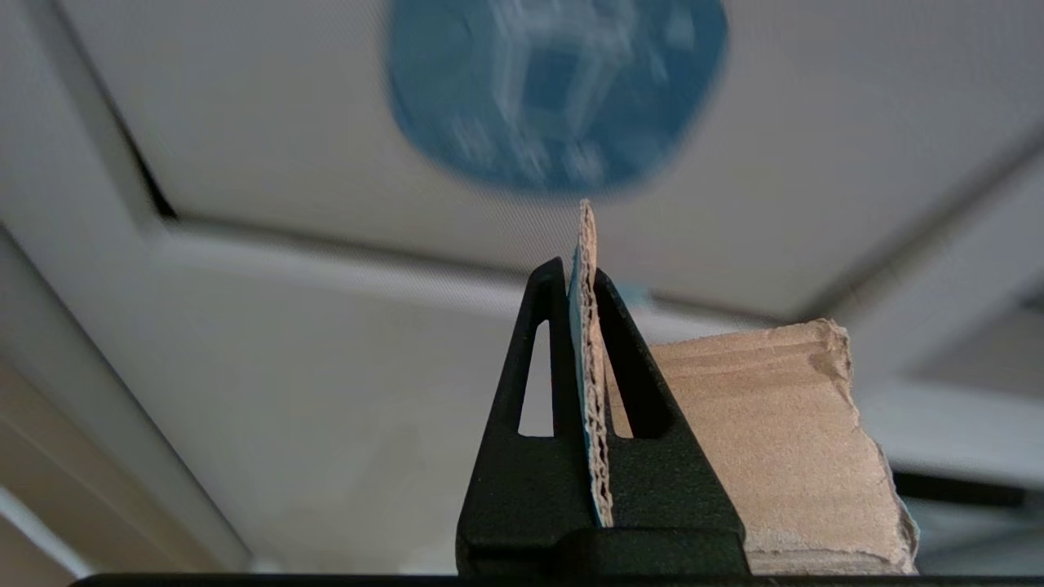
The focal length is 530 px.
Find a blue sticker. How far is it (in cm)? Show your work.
Pixel: (549, 88)
Endpoints: (390, 97), (704, 97)
Size in pixels = 704 - 390 = 314 px
True size ≈ 9.5 cm
Depth = focal length × true size / size in pixels = 530 × 9.5 / 314 = 16.0 cm
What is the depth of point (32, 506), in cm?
26.9
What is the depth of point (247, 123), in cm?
16.6
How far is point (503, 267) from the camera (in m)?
0.234
